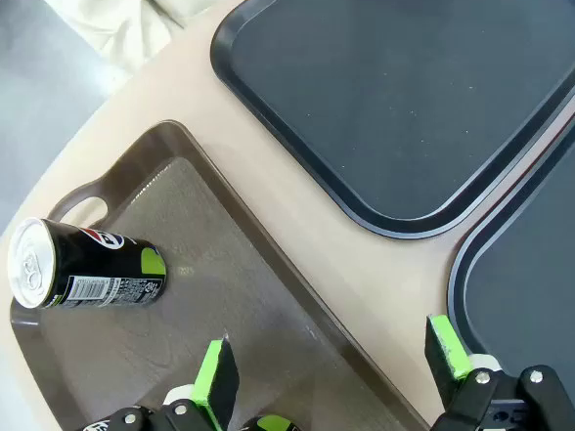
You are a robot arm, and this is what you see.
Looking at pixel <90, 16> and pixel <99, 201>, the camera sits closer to pixel <99, 201>.
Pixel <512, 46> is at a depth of 236 mm.
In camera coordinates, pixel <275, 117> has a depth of 271 mm.
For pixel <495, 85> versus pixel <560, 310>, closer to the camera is pixel <560, 310>.
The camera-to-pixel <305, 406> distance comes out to 228 mm.
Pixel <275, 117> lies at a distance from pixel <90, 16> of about 311 mm.
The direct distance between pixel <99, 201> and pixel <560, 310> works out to 395 mm.
